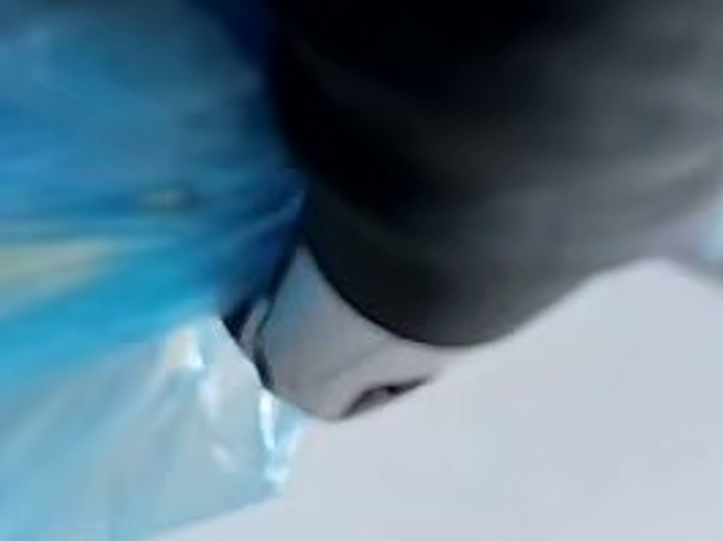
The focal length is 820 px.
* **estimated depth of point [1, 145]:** 8 cm.
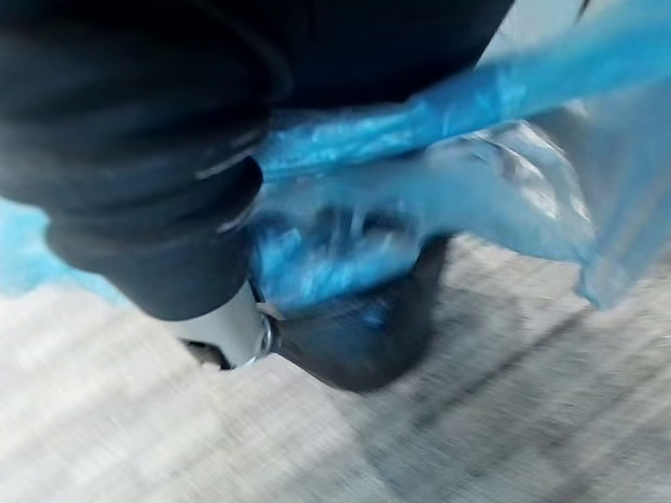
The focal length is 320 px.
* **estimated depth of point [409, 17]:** 13 cm.
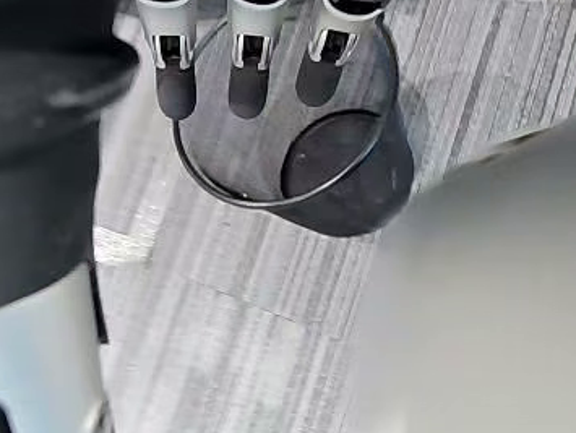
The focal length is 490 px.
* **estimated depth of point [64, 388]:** 7 cm.
